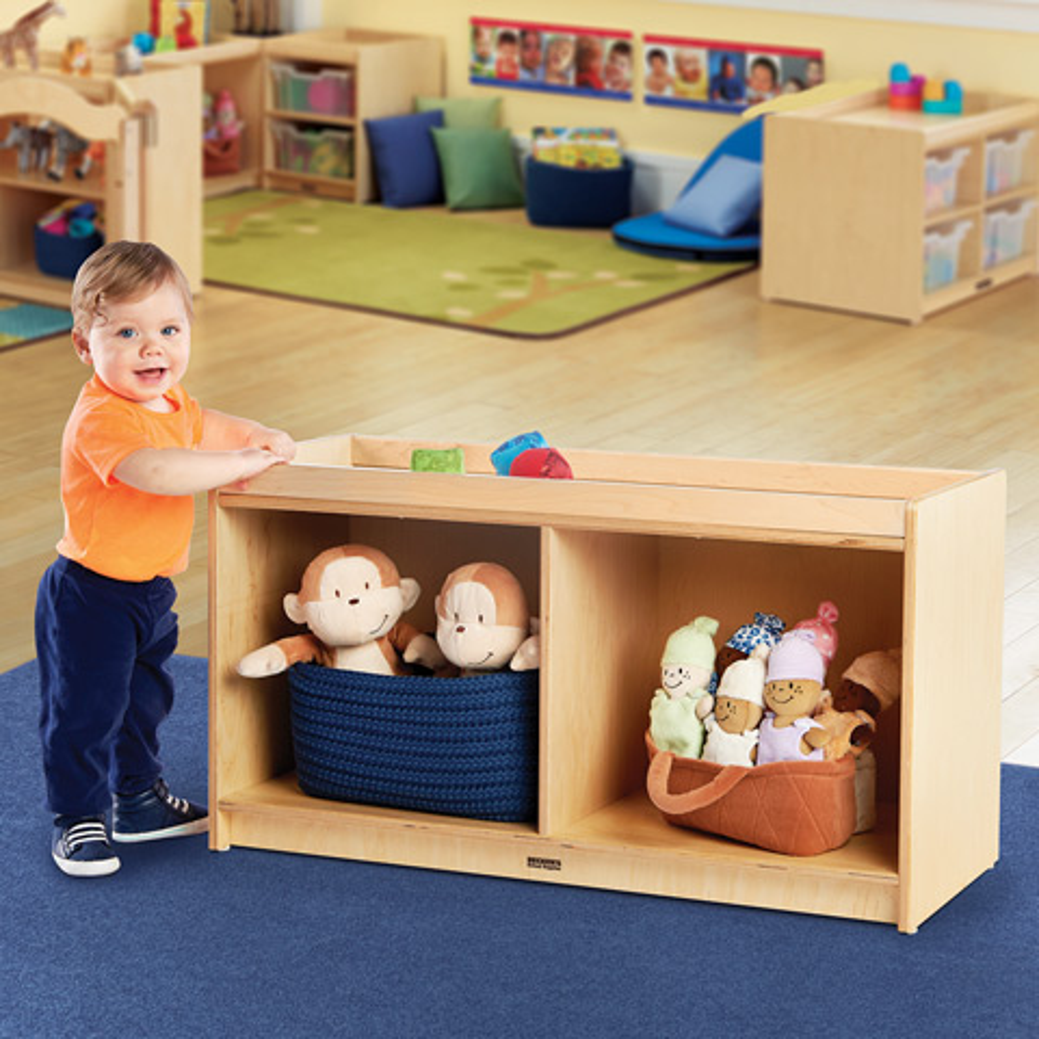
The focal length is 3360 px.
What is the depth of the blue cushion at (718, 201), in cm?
1077.2
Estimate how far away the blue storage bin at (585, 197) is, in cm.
1150.2
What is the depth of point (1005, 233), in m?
10.275
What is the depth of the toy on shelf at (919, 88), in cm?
1006.8
